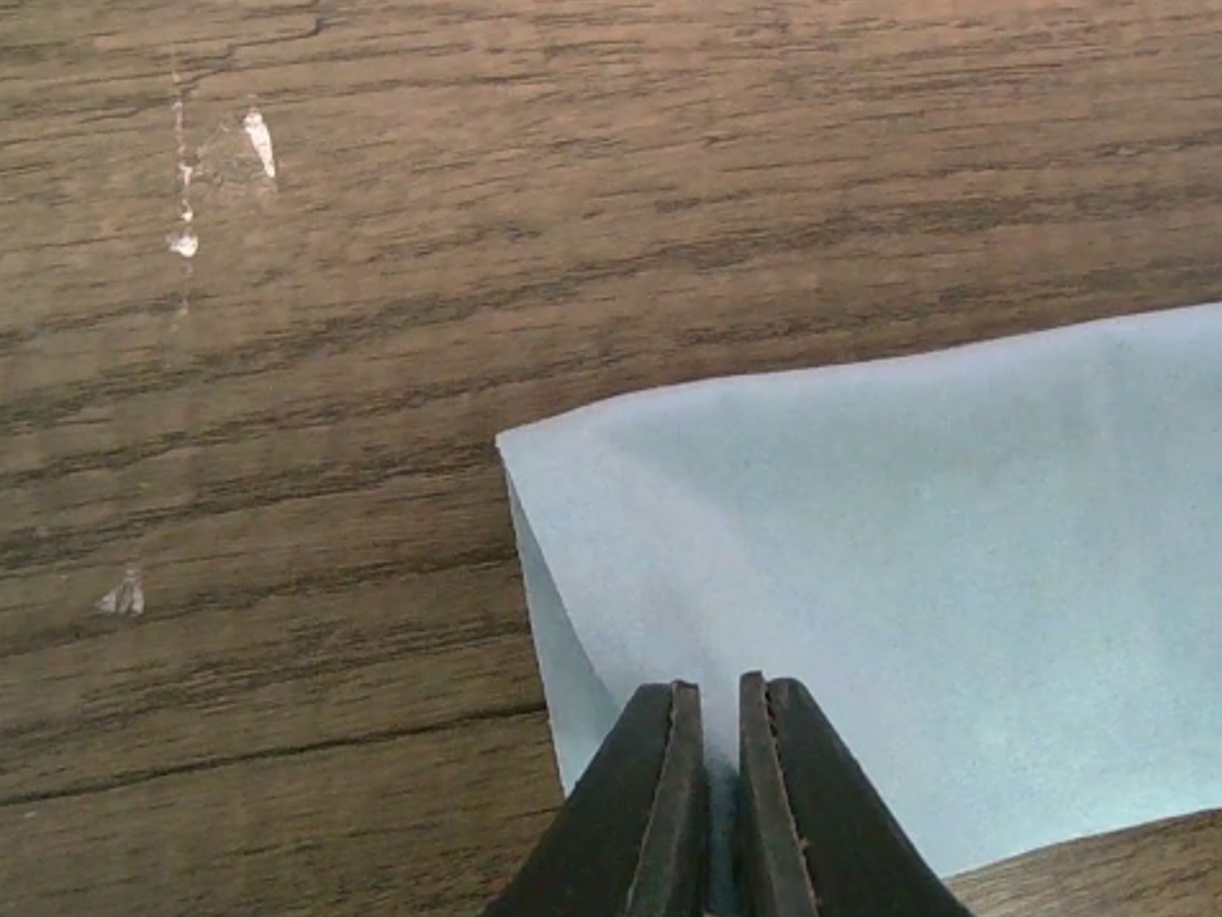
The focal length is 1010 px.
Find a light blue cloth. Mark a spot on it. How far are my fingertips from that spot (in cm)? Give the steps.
Where the fingertips would meet: at (722, 740), depth ≈ 9.5 cm
Light blue cloth: at (1125, 571), depth ≈ 14.0 cm
Forward = object depth − fingertip depth = 14.0 − 9.5 = 4.5 cm
Right of the fingertips ≈ 5.6 cm
Down from the fingertips ≈ -0.7 cm
Distance = √(forward² + right² + down²) = √(4.5² + 5.6² + (-0.7)²) = 7.2 cm
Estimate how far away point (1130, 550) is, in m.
0.140
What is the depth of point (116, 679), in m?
0.123
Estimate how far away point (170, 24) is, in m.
0.145
